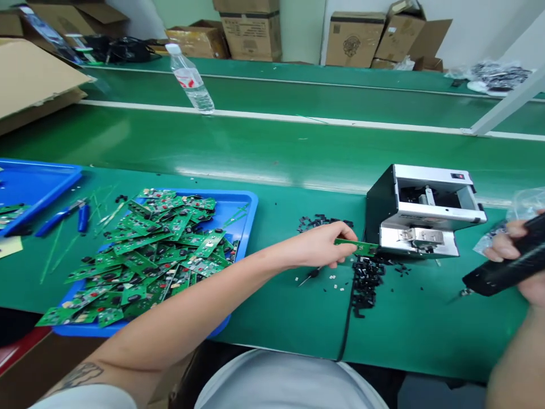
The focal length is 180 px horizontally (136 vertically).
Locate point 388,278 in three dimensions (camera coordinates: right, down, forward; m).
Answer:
(0.218, 0.187, 0.305)

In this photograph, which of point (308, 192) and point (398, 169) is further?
point (308, 192)

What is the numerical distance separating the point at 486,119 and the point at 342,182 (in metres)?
0.573

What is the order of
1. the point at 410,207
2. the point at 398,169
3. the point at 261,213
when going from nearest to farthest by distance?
the point at 410,207
the point at 398,169
the point at 261,213

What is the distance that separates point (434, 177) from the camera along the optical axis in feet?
0.828

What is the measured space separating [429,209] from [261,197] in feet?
1.114

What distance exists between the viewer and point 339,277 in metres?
0.321

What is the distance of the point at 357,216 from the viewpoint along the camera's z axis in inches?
15.20

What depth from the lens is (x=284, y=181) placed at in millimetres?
474

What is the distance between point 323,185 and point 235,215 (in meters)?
0.240

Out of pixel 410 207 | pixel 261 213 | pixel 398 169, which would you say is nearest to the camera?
pixel 410 207

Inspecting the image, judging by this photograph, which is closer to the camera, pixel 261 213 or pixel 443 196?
pixel 443 196

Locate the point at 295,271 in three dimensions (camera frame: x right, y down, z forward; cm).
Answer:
(4.4, 17.1, 34.0)

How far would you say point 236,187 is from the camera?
0.477m

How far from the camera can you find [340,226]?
263 millimetres

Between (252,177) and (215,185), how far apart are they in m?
0.097

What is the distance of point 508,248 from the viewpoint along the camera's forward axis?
6.32 inches

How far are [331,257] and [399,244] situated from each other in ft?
0.498

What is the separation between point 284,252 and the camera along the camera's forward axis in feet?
0.698

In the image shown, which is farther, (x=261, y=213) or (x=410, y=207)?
(x=261, y=213)

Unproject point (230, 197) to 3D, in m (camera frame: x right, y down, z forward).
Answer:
(-0.100, -0.023, 0.459)

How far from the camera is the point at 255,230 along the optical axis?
401mm

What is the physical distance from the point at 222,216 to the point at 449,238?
447 millimetres
